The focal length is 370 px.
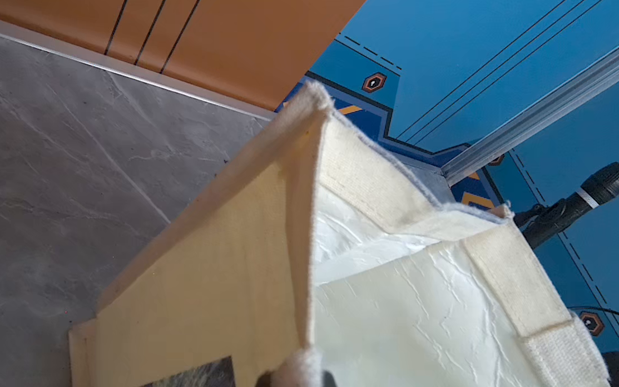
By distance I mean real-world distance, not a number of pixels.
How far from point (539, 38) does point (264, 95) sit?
0.530 metres

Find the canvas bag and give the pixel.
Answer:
(208, 293)

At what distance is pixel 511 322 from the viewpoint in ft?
0.799

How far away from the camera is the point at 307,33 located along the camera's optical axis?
54.1cm

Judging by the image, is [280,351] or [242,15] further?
[242,15]

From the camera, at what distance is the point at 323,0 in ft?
1.658

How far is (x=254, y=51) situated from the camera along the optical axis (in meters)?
0.541

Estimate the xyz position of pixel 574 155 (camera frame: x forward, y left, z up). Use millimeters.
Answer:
(882, -612, 83)

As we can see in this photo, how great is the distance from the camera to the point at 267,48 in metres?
0.543

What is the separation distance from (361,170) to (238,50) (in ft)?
1.446

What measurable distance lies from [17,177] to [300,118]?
12.69 inches

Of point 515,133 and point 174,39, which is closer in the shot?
point 174,39

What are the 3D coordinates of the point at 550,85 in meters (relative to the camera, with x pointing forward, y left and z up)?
(0.861, -0.549, 0.231)

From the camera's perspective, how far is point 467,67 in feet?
2.386

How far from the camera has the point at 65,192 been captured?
340mm

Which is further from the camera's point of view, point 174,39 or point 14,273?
point 174,39

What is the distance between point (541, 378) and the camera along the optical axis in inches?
9.59

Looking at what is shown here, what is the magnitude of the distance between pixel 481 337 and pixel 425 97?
0.598 meters
